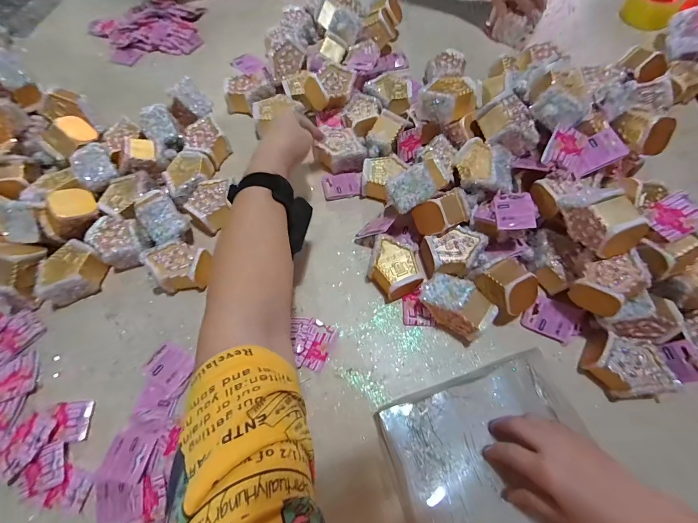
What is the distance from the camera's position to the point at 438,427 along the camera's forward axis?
395mm

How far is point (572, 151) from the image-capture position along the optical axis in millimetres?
419

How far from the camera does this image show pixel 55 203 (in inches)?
17.22

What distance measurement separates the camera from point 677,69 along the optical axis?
22.60 inches

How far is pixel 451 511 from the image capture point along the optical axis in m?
0.355

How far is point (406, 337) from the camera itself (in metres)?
0.440

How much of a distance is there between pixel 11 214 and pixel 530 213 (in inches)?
26.66

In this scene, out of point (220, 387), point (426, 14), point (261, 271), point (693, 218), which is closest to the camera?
point (220, 387)

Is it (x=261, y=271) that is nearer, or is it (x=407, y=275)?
(x=261, y=271)

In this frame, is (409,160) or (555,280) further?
(409,160)

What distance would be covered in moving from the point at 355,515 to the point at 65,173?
2.071 feet

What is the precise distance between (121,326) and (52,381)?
9.8cm

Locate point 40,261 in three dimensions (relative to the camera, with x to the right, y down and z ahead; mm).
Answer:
(-419, 0, 452)

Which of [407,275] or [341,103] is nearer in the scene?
[407,275]

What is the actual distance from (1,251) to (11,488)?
0.943 feet

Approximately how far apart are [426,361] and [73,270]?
0.478 m

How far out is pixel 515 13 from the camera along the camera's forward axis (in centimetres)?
63.6

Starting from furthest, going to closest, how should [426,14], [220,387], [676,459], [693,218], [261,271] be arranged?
[426,14] → [676,459] → [693,218] → [261,271] → [220,387]

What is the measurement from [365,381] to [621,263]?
1.088ft

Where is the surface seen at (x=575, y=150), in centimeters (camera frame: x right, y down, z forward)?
(29.2, -14.3, 41.9)

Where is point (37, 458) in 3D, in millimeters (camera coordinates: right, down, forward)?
(-361, 228, 385)

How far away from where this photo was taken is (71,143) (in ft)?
1.682

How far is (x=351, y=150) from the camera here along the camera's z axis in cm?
51.4
